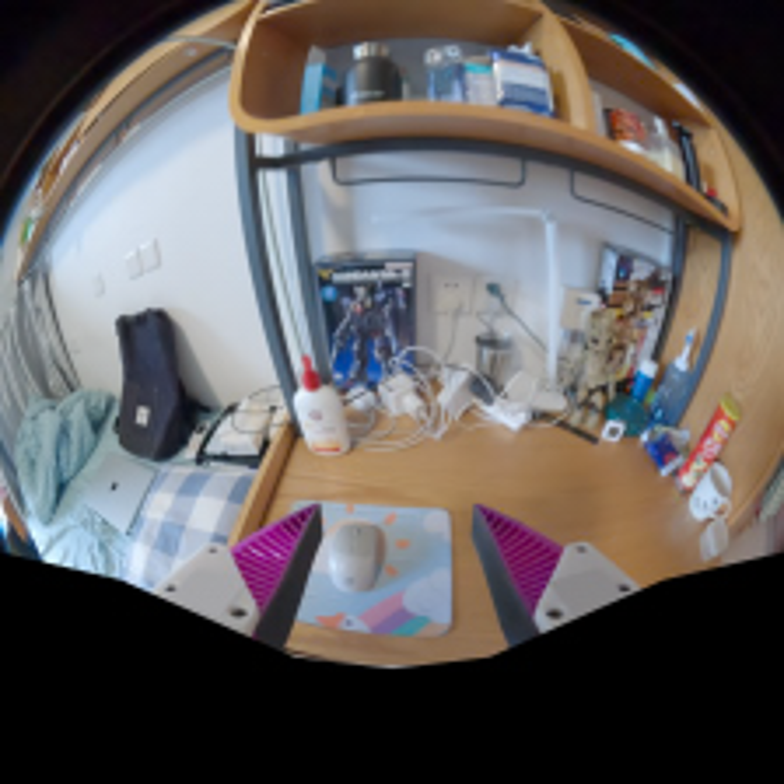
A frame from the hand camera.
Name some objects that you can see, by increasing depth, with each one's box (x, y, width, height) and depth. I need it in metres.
pastel mouse pad: [298, 504, 154, 133]; 0.345 m
white computer mouse: [329, 522, 56, 70]; 0.374 m
white bottle with red pump: [294, 357, 56, 98]; 0.490 m
robot model kit box: [315, 252, 101, 140]; 0.562 m
black backpack: [116, 308, 84, 154]; 0.727 m

